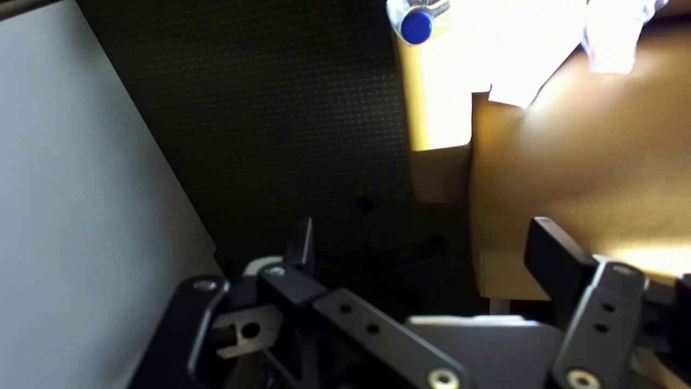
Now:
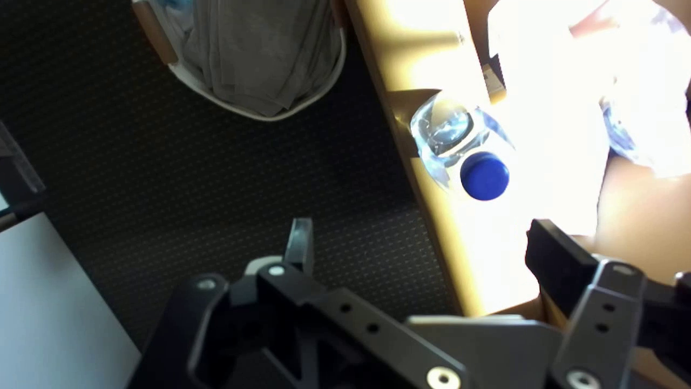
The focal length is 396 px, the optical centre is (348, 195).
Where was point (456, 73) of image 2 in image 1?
out of view
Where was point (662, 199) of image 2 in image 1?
[590, 90]
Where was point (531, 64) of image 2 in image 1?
out of view
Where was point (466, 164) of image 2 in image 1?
[407, 14]
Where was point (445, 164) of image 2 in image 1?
[400, 14]
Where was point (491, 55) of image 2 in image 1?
out of view
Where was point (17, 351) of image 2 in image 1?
[57, 120]
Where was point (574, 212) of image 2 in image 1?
[518, 86]
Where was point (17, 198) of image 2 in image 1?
out of view
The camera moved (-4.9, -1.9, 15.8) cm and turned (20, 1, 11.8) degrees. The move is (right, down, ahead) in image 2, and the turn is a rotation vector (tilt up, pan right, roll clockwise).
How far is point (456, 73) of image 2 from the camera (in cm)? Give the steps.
In image 1: out of view, so can't triangulate
Estimated depth ≈ 39.8 cm
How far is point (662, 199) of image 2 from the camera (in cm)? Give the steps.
In image 1: (590, 90)
Lens distortion: small
With the camera's turn undone = (590, 90) rotated by (-20, -1, -11.8) degrees = (558, 186)
Disparity in x = 558 − 662 = -104 px
Pixels from centre = 558 − 348 = 210 px
Depth = (focal length × move right − pixels from centre × move ahead) / disparity = (396 × (-4.9) − 210 × 15.8) / (-104) = (-1940.4 − 3318) / (-104) = -5258.4 / (-104) = 50.6 cm
